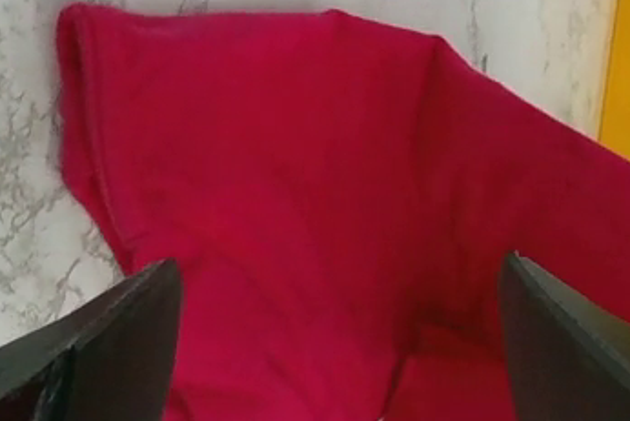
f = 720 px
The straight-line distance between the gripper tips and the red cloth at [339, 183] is 17.1cm.
